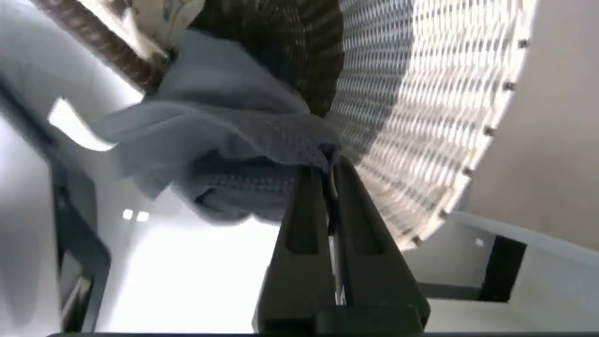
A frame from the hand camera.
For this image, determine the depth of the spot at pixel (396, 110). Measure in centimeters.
About 37 centimeters
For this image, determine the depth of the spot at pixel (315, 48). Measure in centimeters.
About 53 centimeters
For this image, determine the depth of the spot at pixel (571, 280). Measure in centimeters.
About 77 centimeters
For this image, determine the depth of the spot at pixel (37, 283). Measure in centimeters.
About 36 centimeters
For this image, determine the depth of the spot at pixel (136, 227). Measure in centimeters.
About 59 centimeters
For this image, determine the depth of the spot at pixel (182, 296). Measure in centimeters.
About 64 centimeters
